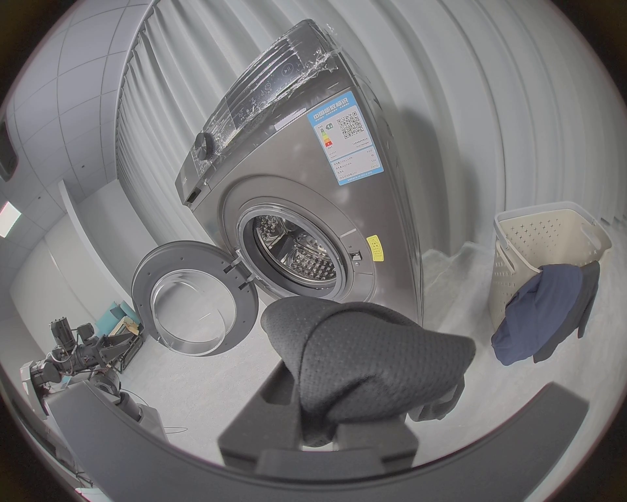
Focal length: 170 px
Work out which of the washing machine at 294,164 and the point at 367,296 is closer to the camera. Reply in plain English. Pretty sure it's the washing machine at 294,164.
Work out which of the point at 370,146 and the point at 407,255 is closer to the camera. Reply in plain English. Pretty sure it's the point at 370,146.
Work out which of the point at 240,368 and the point at 168,228 is closer to the camera. Reply in plain English. Pretty sure it's the point at 240,368.
What's the camera's distance to the point at 440,119? Reply in plain English. Maybe 0.441 meters.
